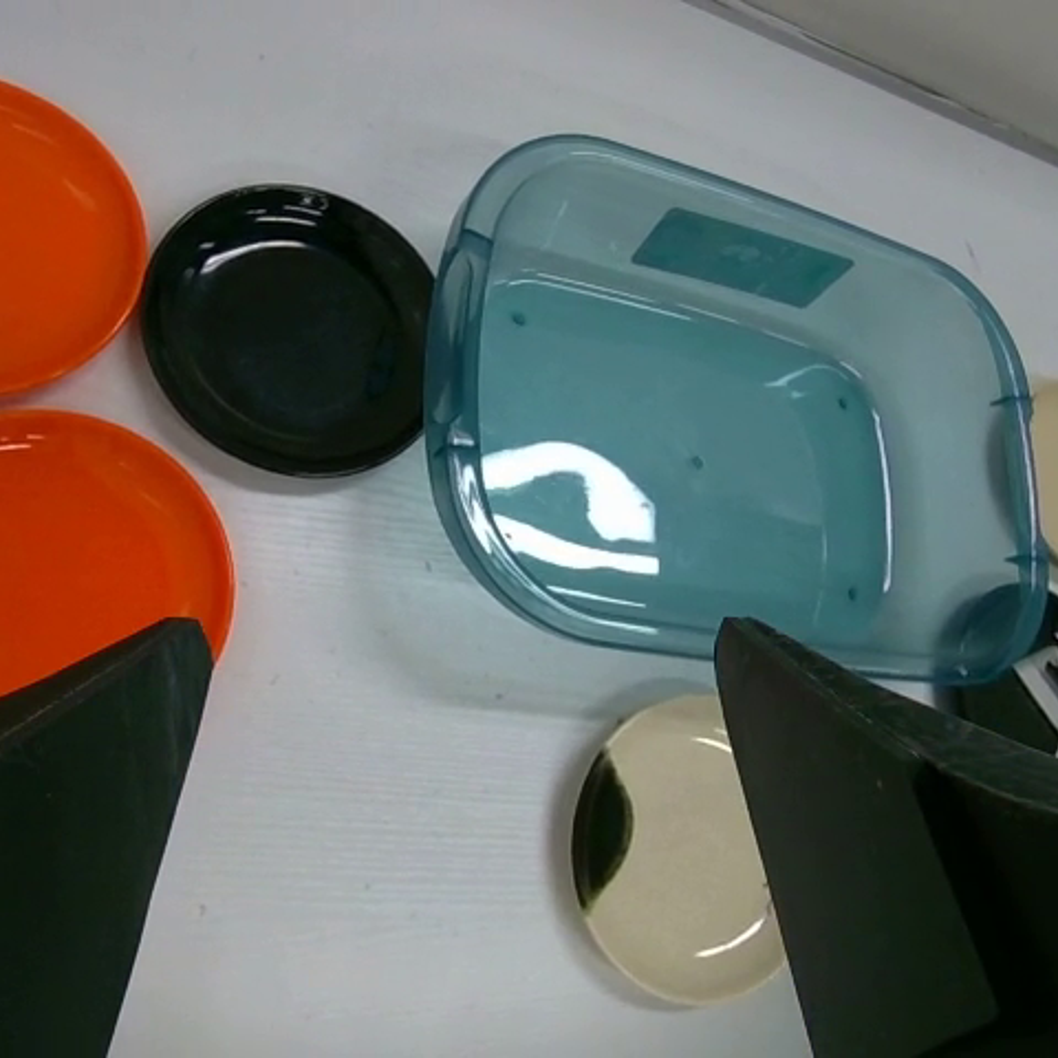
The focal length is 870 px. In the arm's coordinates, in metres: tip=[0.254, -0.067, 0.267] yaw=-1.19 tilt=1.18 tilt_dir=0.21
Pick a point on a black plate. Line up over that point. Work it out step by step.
Black plate: pixel (287, 303)
Where the gripper would land: (258, 716)
Gap right in the picture ≈ -0.001 m
Gap up in the picture ≈ 0.199 m
Picture right, in the arm's axes = (cos(yaw), sin(yaw)) = (cos(-1.19), sin(-1.19)) = (0.372, -0.928)
Picture up, in the arm's axes = (-sin(yaw), cos(yaw)) = (0.928, 0.372)
Move = gap right × picture right + gap up × picture up = -0.001 × (0.372, -0.928) + 0.199 × (0.928, 0.372) = (0.184, 0.075) m
Target = tip + move = (0.254, -0.067) + (0.184, 0.075) = (0.438, 0.008) m
Distance to move = √(0.184² + 0.075²) = 0.199 m
Lined up to begin with (within 0.02 m)? 0.199 ≥ 0.02, so no
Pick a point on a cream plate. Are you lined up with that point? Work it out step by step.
Cream plate: pixel (668, 871)
Where the gripper would land: (258, 716)
Gap right in the picture ≈ 0.212 m
Gap up in the picture ≈ -0.075 m
Picture right, in the arm's axes = (cos(yaw), sin(yaw)) = (cos(-1.19), sin(-1.19)) = (0.372, -0.928)
Picture up, in the arm's axes = (-sin(yaw), cos(yaw)) = (0.928, 0.372)
Move = gap right × picture right + gap up × picture up = 0.212 × (0.372, -0.928) + (-0.075) × (0.928, 0.372) = (0.009, -0.225) m
Target = tip + move = (0.254, -0.067) + (0.009, -0.225) = (0.263, -0.292) m
Distance to move = √(0.009² + (-0.225)²) = 0.225 m
Lined up (within 0.02 m)? 0.225 ≥ 0.02, so no
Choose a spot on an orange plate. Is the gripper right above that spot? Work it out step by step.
Orange plate: pixel (16, 541)
Where the gripper would land: (258, 716)
Gap right in the picture ≈ -0.105 m
Gap up in the picture ≈ 0.069 m
Picture right, in the arm's axes = (cos(yaw), sin(yaw)) = (cos(-1.19), sin(-1.19)) = (0.372, -0.928)
Picture up, in the arm's axes = (-sin(yaw), cos(yaw)) = (0.928, 0.372)
Move = gap right × picture right + gap up × picture up = -0.105 × (0.372, -0.928) + 0.069 × (0.928, 0.372) = (0.025, 0.123) m
Target = tip + move = (0.254, -0.067) + (0.025, 0.123) = (0.279, 0.056) m
Distance to move = √(0.025² + 0.123²) = 0.126 m
Lined up (within 0.02 m)? 0.126 ≥ 0.02, so no
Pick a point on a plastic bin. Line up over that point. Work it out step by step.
Plastic bin: pixel (713, 402)
Where the gripper would land: (258, 716)
Gap right in the picture ≈ 0.255 m
Gap up in the picture ≈ 0.191 m
Picture right, in the arm's axes = (cos(yaw), sin(yaw)) = (cos(-1.19), sin(-1.19)) = (0.372, -0.928)
Picture up, in the arm's axes = (-sin(yaw), cos(yaw)) = (0.928, 0.372)
Move = gap right × picture right + gap up × picture up = 0.255 × (0.372, -0.928) + 0.191 × (0.928, 0.372) = (0.272, -0.166) m
Target = tip + move = (0.254, -0.067) + (0.272, -0.166) = (0.526, -0.233) m
Distance to move = √(0.272² + (-0.166)²) = 0.319 m
Lined up to begin with (within 0.02 m)? 0.319 ≥ 0.02, so no
